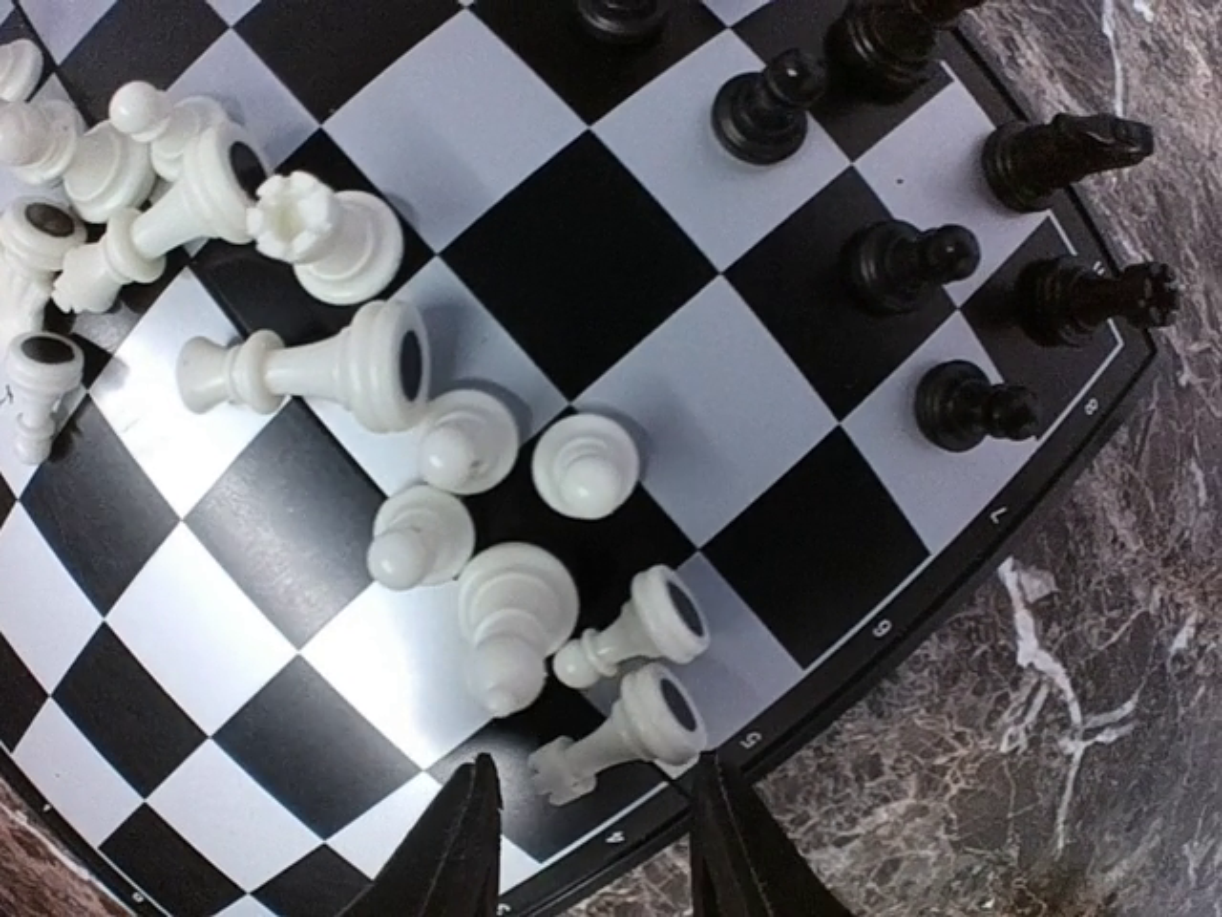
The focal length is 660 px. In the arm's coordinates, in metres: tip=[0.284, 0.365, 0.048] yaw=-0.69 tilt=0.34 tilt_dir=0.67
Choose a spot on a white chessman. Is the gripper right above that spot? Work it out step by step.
White chessman: pixel (655, 725)
Where the gripper would land: (592, 762)
Offset right in the image ≈ 0.010 m
Offset up in the image ≈ 0.012 m
Image right, in the arm's axes = (cos(yaw), sin(yaw)) = (cos(-0.69), sin(-0.69)) = (0.771, -0.637)
Image up, in the arm's axes = (-sin(yaw), cos(yaw)) = (0.637, 0.771)
Move = offset right * image right + offset up * image up = 0.010 * (0.771, -0.637) + 0.012 * (0.637, 0.771) = (0.015, 0.003) m
Goal = tip + move = (0.284, 0.365) + (0.015, 0.003) = (0.299, 0.368) m
Distance to move = sqrt(0.015^2 + 0.003^2) = 0.015 m
Lined up (within 0.02 m)? 0.015 < 0.02, so yes
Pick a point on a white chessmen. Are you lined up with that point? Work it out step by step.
White chessmen: pixel (516, 591)
Where the gripper would land: (592, 762)
Offset right in the image ≈ -0.011 m
Offset up in the image ≈ 0.032 m
Image right, in the arm's axes = (cos(yaw), sin(yaw)) = (cos(-0.69), sin(-0.69)) = (0.771, -0.637)
Image up, in the arm's axes = (-sin(yaw), cos(yaw)) = (0.637, 0.771)
Move = offset right * image right + offset up * image up = -0.011 * (0.771, -0.637) + 0.032 * (0.637, 0.771) = (0.012, 0.032) m
Goal = tip + move = (0.284, 0.365) + (0.012, 0.032) = (0.296, 0.397) m
Distance to move = sqrt(0.012^2 + 0.032^2) = 0.034 m
Lined up (within 0.02 m)? 0.034 >= 0.02, so no
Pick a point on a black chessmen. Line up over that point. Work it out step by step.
Black chessmen: pixel (760, 109)
Where the gripper would land: (592, 762)
Offset right in the image ≈ 0.026 m
Offset up in the image ≈ 0.104 m
Image right, in the arm's axes = (cos(yaw), sin(yaw)) = (cos(-0.69), sin(-0.69)) = (0.771, -0.637)
Image up, in the arm's axes = (-sin(yaw), cos(yaw)) = (0.637, 0.771)
Move = offset right * image right + offset up * image up = 0.026 * (0.771, -0.637) + 0.104 * (0.637, 0.771) = (0.086, 0.064) m
Goal = tip + move = (0.284, 0.365) + (0.086, 0.064) = (0.370, 0.429) m
Distance to move = sqrt(0.086^2 + 0.064^2) = 0.107 m
Lined up before moving (within 0.02 m)? 0.107 >= 0.02, so no
